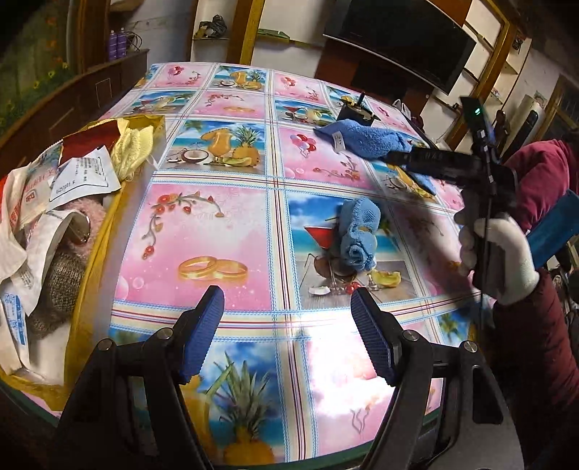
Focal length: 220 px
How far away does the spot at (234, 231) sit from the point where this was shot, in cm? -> 18.6
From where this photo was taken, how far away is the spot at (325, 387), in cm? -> 12.5
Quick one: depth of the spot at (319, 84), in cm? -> 48.9
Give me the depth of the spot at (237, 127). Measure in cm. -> 29.0
